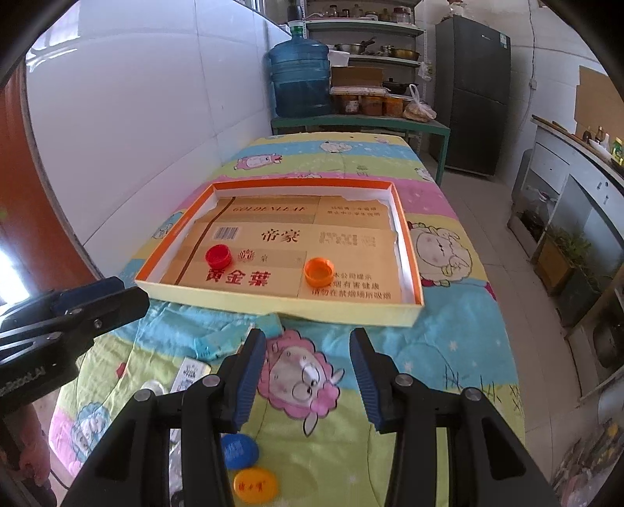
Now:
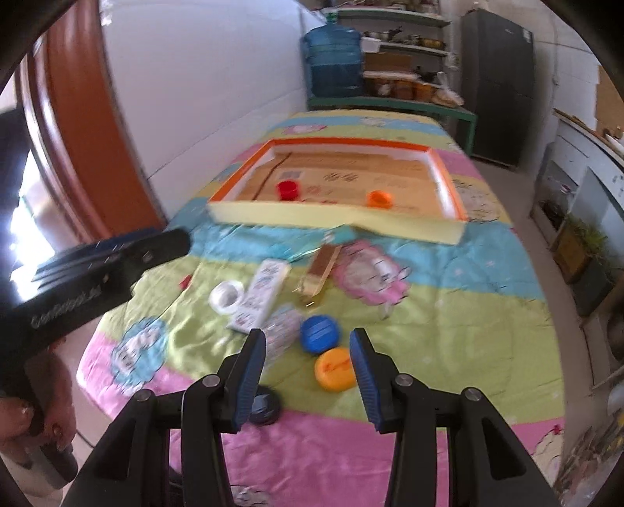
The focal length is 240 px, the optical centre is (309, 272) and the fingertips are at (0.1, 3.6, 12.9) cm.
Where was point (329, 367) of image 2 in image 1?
[245, 486]
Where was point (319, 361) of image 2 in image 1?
[236, 480]
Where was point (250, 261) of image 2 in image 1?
[175, 355]
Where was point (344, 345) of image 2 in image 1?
[262, 463]
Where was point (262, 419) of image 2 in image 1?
out of view
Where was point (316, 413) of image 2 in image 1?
out of view
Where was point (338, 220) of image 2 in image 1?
[265, 308]
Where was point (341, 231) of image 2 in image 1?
[267, 323]
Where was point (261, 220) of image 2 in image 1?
[187, 302]
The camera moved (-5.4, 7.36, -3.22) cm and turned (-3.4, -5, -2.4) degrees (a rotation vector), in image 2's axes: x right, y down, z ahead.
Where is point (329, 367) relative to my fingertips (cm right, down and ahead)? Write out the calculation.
Match in image 1: (245, 486)
Lens distortion: too large to triangulate
Depth ≈ 15.4 cm
Right of the camera ≈ 1.4 cm
Down from the camera ≈ 6.4 cm
Offset = (right, down, depth) − fingertips = (1.4, 6.4, 15.4) − (0.1, 3.6, 12.9) = (1.3, 2.8, 2.5) cm
Is that point where the fingertips would close? no
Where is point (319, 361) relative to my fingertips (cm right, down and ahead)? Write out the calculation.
Match in image 1: (236, 480)
Lens distortion: too large to triangulate
Depth ≈ 15.9 cm
Right of the camera ≈ 0.7 cm
Down from the camera ≈ 6.2 cm
Offset = (right, down, depth) − fingertips = (0.7, 6.2, 15.9) − (0.1, 3.6, 12.9) = (0.6, 2.6, 3.0) cm
Is that point where the fingertips would close? no
